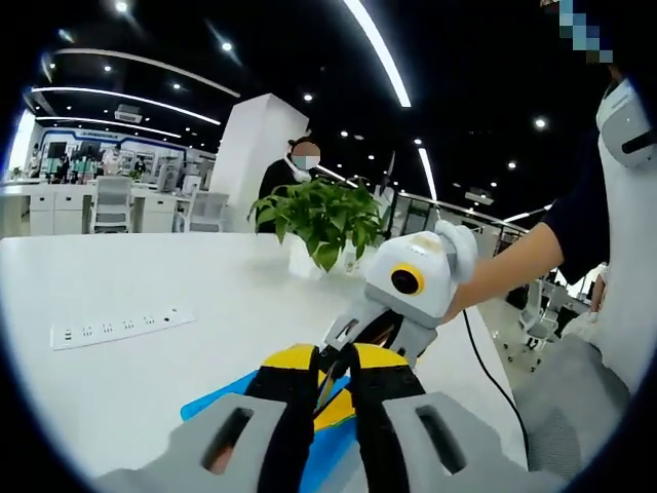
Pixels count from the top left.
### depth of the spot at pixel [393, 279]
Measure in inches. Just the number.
6.2

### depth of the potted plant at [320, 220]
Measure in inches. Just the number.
22.3

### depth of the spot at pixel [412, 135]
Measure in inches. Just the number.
139.6

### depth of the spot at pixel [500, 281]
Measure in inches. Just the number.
7.9

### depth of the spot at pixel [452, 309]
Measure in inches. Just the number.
8.2

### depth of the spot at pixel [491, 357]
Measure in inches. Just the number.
14.2

